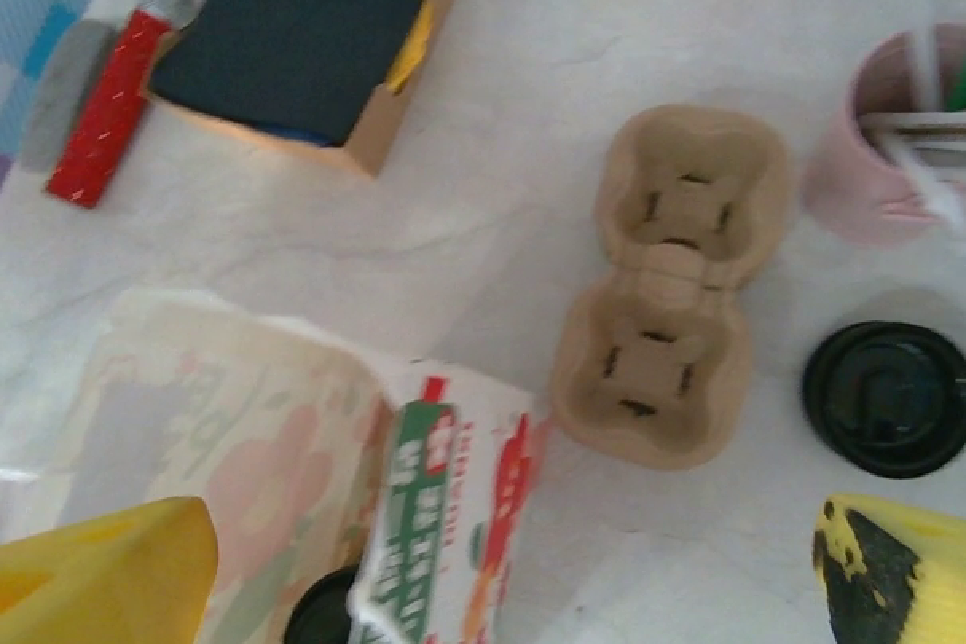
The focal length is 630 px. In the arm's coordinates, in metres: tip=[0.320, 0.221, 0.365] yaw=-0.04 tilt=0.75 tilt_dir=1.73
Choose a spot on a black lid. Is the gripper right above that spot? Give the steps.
Black lid: at (887, 389)
Going straight down, the gripper lands at: (608, 478)
Error right in the picture ≈ 0.171 m
Error up in the picture ≈ 0.049 m
Picture right, in the arm's axes = (cos(yaw), sin(yaw)) = (cos(-0.04), sin(-0.04)) = (0.999, -0.040)
Picture up, in the arm's axes = (-sin(yaw), cos(yaw)) = (0.040, 0.999)
Move = error right × picture right + error up × picture up = 0.171 × (0.999, -0.040) + 0.049 × (0.040, 0.999) = (0.173, 0.042) m
Target = tip + move = (0.320, 0.221) + (0.173, 0.042) = (0.493, 0.263) m
Distance to move = √(0.173² + 0.042²) = 0.178 m
Lined up (within 0.02 m)? 0.178 ≥ 0.02, so no
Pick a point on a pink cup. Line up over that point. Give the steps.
Pink cup: at (858, 195)
Going straight down, the gripper lands at: (608, 478)
Error right in the picture ≈ 0.156 m
Error up in the picture ≈ 0.157 m
Picture right, in the arm's axes = (cos(yaw), sin(yaw)) = (cos(-0.04), sin(-0.04)) = (0.999, -0.040)
Picture up, in the arm's axes = (-sin(yaw), cos(yaw)) = (0.040, 0.999)
Move = error right × picture right + error up × picture up = 0.156 × (0.999, -0.040) + 0.157 × (0.040, 0.999) = (0.162, 0.151) m
Target = tip + move = (0.320, 0.221) + (0.162, 0.151) = (0.482, 0.372) m
Distance to move = √(0.162² + 0.151²) = 0.221 m
Already lined up (within 0.02 m)? 0.221 ≥ 0.02, so no
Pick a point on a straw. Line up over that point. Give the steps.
Straw: at (922, 54)
Going straight down, the gripper lands at: (608, 478)
Error right in the picture ≈ 0.184 m
Error up in the picture ≈ 0.218 m
Picture right, in the arm's axes = (cos(yaw), sin(yaw)) = (cos(-0.04), sin(-0.04)) = (0.999, -0.040)
Picture up, in the arm's axes = (-sin(yaw), cos(yaw)) = (0.040, 0.999)
Move = error right × picture right + error up × picture up = 0.184 × (0.999, -0.040) + 0.218 × (0.040, 0.999) = (0.193, 0.210) m
Target = tip + move = (0.320, 0.221) + (0.193, 0.210) = (0.513, 0.431) m
Distance to move = √(0.193² + 0.210²) = 0.285 m
Already lined up (within 0.02 m)? 0.285 ≥ 0.02, so no
